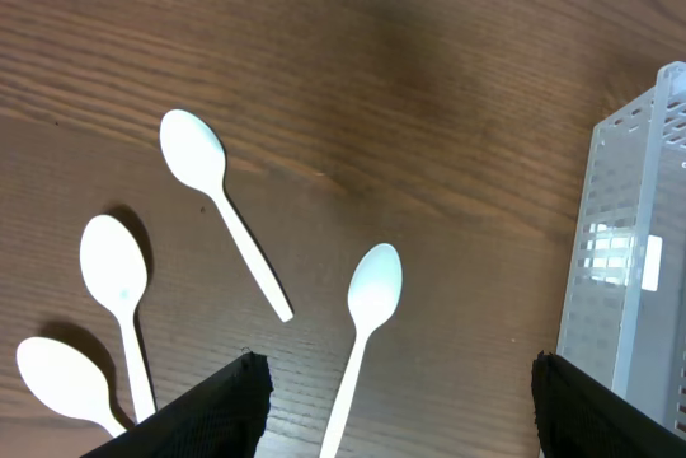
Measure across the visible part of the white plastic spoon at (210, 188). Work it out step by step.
Physical size ≈ 14.3 cm
Opposite edges: (172, 111), (262, 291)
Size in the image = sqrt((262 - 172)^2 + (291 - 111)^2) = 201 px
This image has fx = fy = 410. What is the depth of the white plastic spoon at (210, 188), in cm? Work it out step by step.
Depth = focal length * physical size / size in the image = 410 * 14.3 / 201 = 29.2 cm
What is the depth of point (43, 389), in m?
0.26
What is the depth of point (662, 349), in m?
0.34
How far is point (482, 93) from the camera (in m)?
0.33
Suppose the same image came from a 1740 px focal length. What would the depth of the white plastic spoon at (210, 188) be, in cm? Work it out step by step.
Depth = focal length * physical size / size in the image = 1740 * 14.3 / 201 = 123.8 cm
